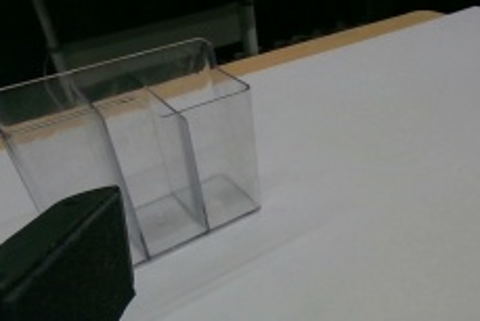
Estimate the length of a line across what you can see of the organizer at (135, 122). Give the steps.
Physical span ≈ 12.7 cm
Opposite edges: (25, 187), (253, 128)
Span in pixels = √((253 − 25)² + (187 − 128)²) = 236 px
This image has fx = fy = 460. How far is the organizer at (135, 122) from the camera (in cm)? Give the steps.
Depth = focal length × physical span / span in pixels = 460 × 12.7 / 236 = 24.8 cm
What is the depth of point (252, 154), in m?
0.29
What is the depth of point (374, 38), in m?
0.59
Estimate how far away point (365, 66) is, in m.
0.52
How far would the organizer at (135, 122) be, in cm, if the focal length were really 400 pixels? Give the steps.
Depth = focal length × physical span / span in pixels = 400 × 12.7 / 236 = 21.5 cm
